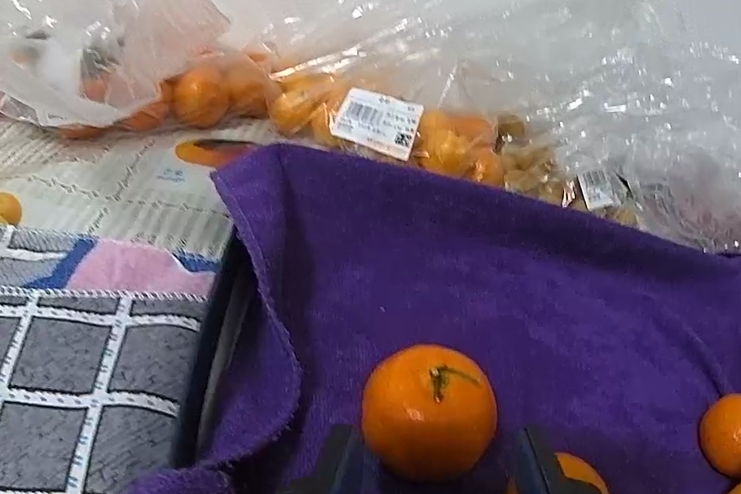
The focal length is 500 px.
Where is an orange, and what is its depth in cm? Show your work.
Location: (430, 402)
Edges: (428, 345), (428, 481)
Span in pixels = 481 − 345 = 136 px
Real span ≈ 4.2 cm
Depth = focal length × real span ÷ span in pixels = 500 × 4.2 ÷ 136 = 15.4 cm
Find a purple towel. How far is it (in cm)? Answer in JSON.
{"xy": [606, 336], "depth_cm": 25.4}
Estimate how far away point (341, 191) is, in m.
0.23
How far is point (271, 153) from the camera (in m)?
0.22
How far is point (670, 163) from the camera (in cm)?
31.6
